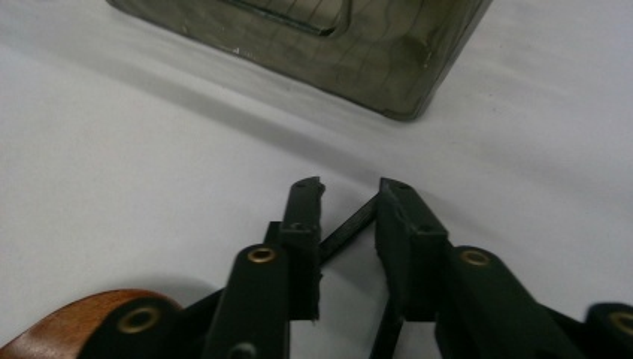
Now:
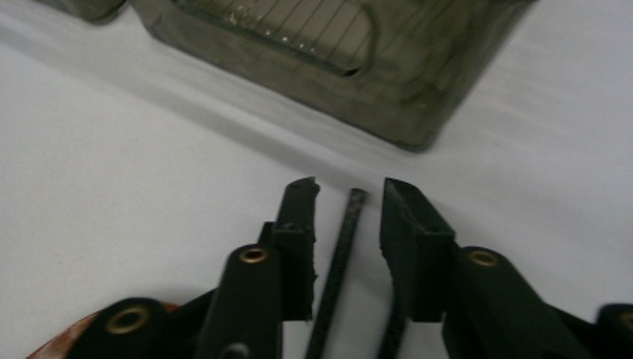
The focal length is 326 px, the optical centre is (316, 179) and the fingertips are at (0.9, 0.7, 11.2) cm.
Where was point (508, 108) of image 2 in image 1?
[504, 69]
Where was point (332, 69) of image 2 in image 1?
[309, 31]
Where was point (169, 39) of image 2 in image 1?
[129, 7]
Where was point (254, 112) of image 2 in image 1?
[228, 85]
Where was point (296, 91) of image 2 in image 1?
[272, 60]
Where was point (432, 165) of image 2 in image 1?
[423, 135]
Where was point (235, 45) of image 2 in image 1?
[202, 10]
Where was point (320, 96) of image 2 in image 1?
[298, 64]
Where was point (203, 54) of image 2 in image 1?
[168, 22]
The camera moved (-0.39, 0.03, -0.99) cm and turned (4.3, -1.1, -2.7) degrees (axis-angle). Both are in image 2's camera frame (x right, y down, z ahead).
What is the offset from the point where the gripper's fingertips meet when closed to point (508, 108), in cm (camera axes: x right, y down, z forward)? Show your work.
Same point in image 1: (504, 69)
Lens distortion: small
With the camera's turn undone = (504, 69) rotated by (-4.3, 1.1, 2.7) degrees = (513, 103)
Disparity in x = 513 - 508 = 5 px, too small to triangulate
Depth by eye ≈ 14.8 cm
Right of the camera = (x - centre x) * depth / focal length = (508 - 316) * 14.8 / 326 = 8.7 cm
Down from the camera = (y - centre y) * depth / focal length = (108 - 179) * 14.8 / 326 = -3.2 cm
From the fingertips = (right, down, depth) - fingertips = (8.7, -3.2, 14.8) - (0.9, 0.7, 11.2) = (7.8, -3.9, 3.6) cm
Would the fingertips close on that exact spot? no
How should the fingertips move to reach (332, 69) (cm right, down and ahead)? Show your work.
Same point in image 1: (309, 31)
Lens distortion: small
With the camera's turn undone = (309, 31) rotated by (-4.3, 1.1, 2.7) degrees = (322, 60)
Disparity in x = 322 - 332 = -10 px
Pixels from centre = 322 - 316 = 6 px
Depth = (focal length * move right - pixels from centre * move ahead) / disparity = (326 * (-0.39) - 6 * (-0.99)) / (-10) = (-127.14 - (-5.94)) / (-10) = -121.2 / (-10) = 12.1 cm
Right of the camera = (x - centre x) * depth / focal length = (332 - 316) * 12.1 / 326 = 0.6 cm
Down from the camera = (y - centre y) * depth / focal length = (69 - 179) * 12.1 / 326 = -4.1 cm
From the fingertips = (right, down, depth) - fingertips = (0.6, -4.1, 12.1) - (0.9, 0.7, 11.2) = (-0.3, -4.8, 0.9) cm
Would the fingertips close on that exact spot? no
